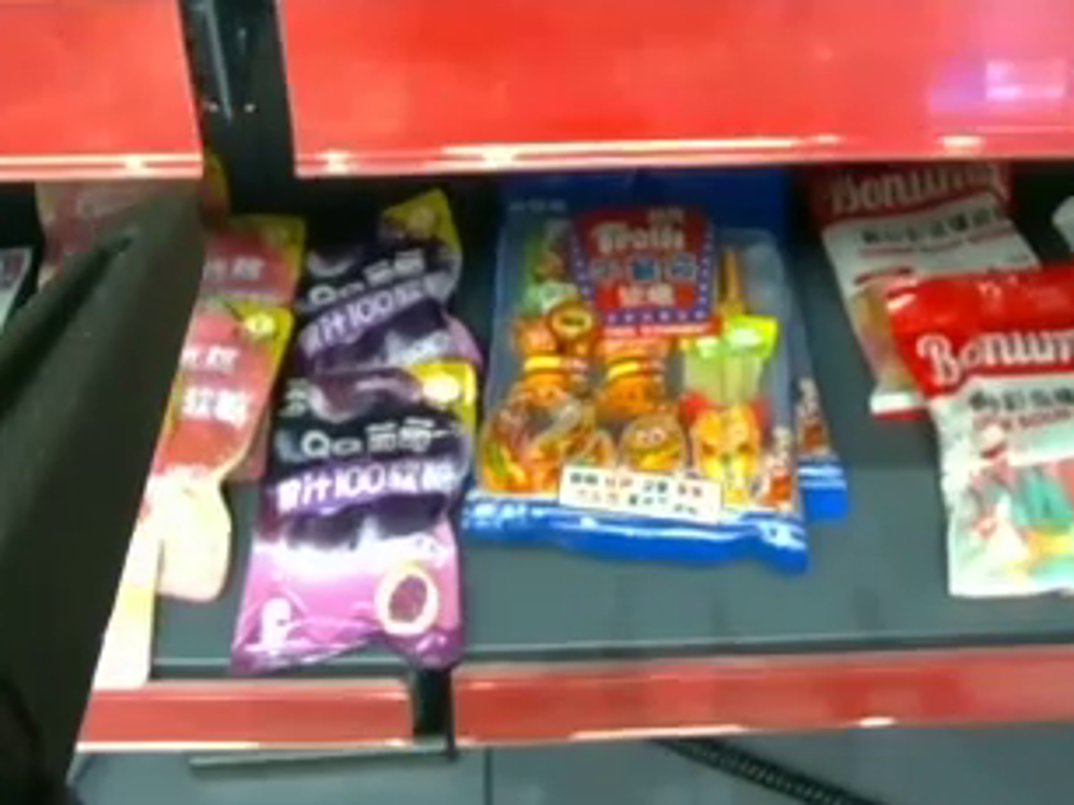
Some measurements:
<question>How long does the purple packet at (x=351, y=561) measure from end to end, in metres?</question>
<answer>0.132</answer>
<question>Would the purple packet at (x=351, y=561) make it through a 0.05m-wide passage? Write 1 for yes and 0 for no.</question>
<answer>0</answer>
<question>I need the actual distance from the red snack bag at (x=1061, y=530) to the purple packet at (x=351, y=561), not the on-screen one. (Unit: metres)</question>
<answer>0.313</answer>
